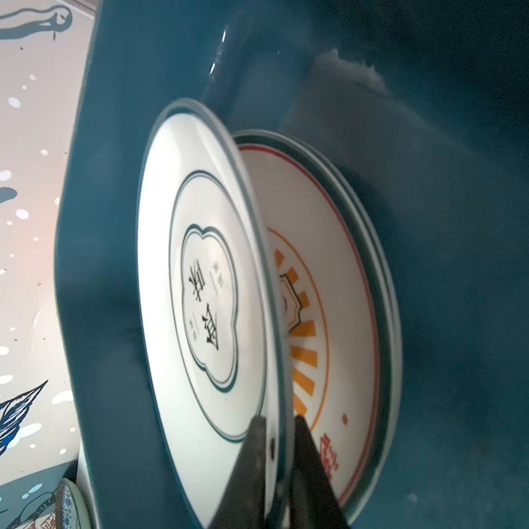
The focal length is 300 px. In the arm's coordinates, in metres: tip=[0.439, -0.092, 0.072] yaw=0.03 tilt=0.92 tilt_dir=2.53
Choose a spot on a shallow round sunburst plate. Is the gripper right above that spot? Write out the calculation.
Shallow round sunburst plate: at (331, 377)
Spot straight below the gripper: (320, 406)
Gap right in the picture ≈ 0.005 m
Gap up in the picture ≈ 0.012 m
Picture right, in the arm's axes = (cos(yaw), sin(yaw)) = (cos(0.03), sin(0.03)) = (1.000, 0.030)
Picture up, in the arm's axes = (-sin(yaw), cos(yaw)) = (-0.030, 1.000)
Move = gap right × picture right + gap up × picture up = 0.005 × (1.000, 0.030) + 0.012 × (-0.030, 1.000) = (0.005, 0.012) m
New position = tip + move = (0.439, -0.092) + (0.005, 0.012) = (0.444, -0.080) m
Length of the move = √(0.005² + 0.012²) = 0.013 m
Lined up (within 0.02 m)? 0.013 < 0.02, so yes
